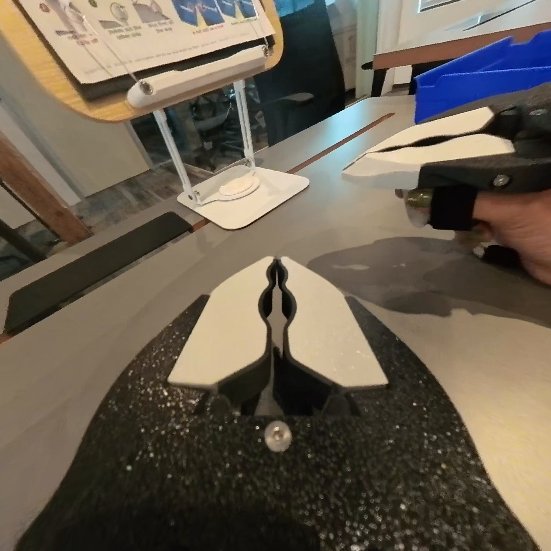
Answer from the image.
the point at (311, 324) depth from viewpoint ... 8.3 centimetres.
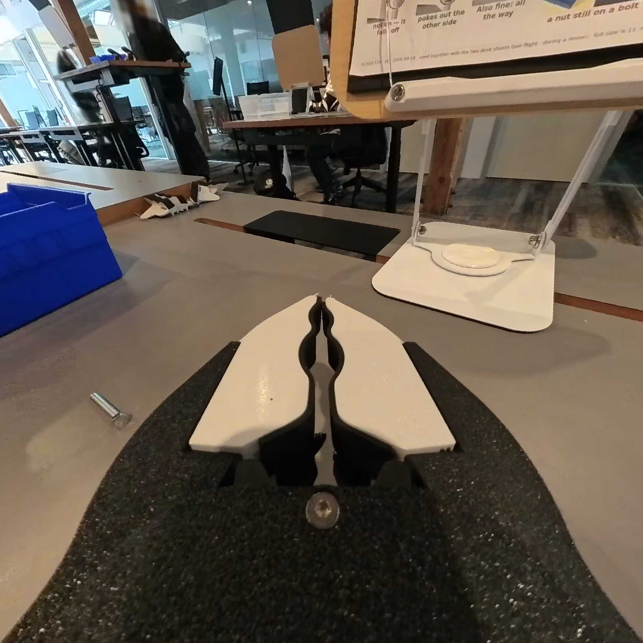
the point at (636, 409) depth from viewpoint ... 17.5 centimetres.
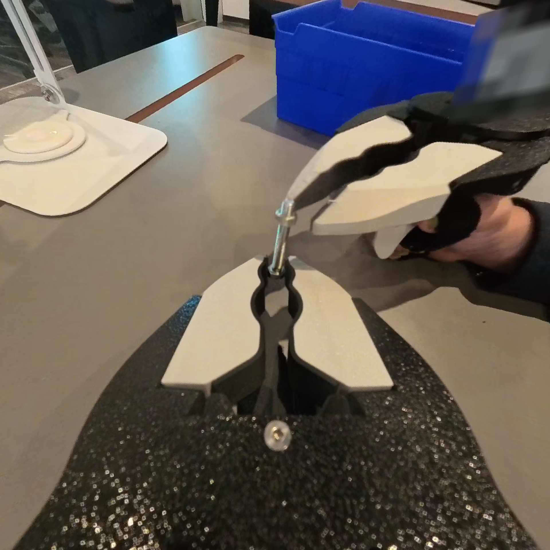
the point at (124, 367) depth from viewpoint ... 6.8 centimetres.
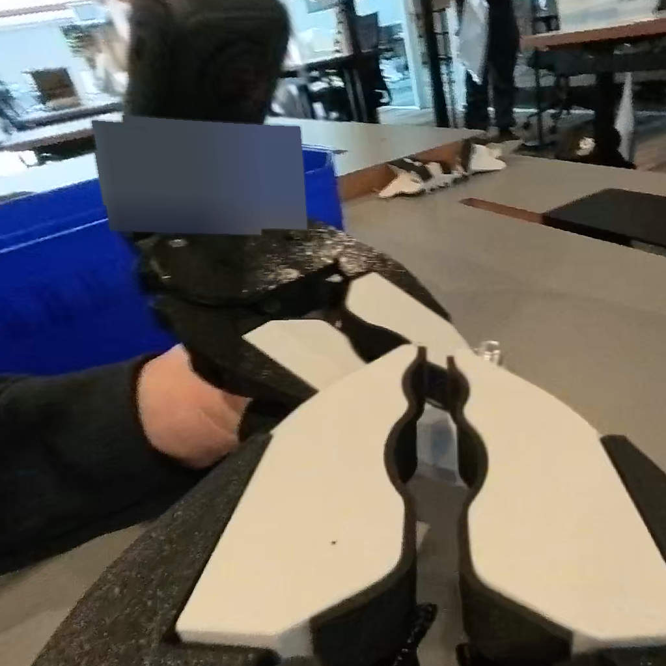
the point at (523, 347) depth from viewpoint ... 30.3 centimetres.
